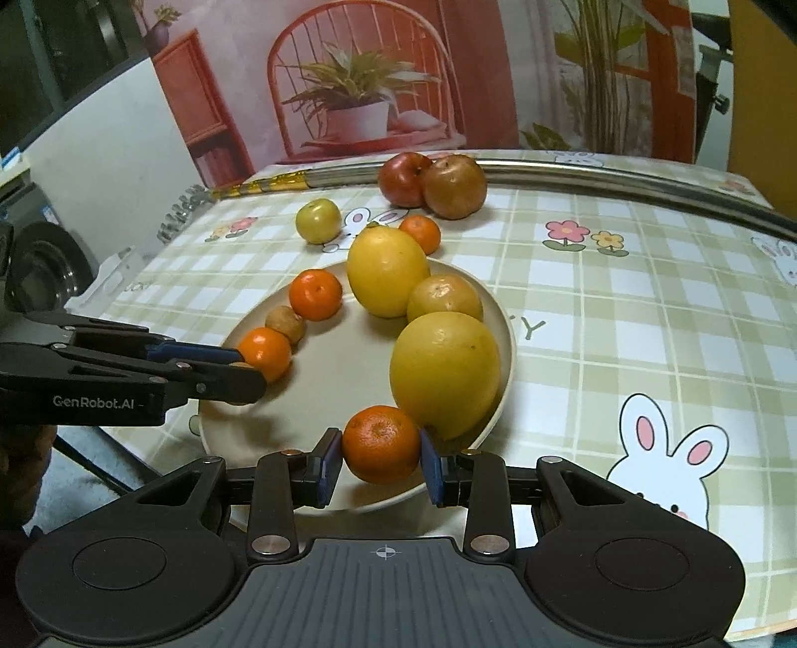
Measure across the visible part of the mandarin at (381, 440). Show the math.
Real size ≈ 3.0 cm
Edges: (381, 405), (381, 485)
Apparent size = 485 - 405 = 80 px
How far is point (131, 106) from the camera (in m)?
0.93
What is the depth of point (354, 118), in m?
0.69
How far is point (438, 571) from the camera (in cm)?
5.2
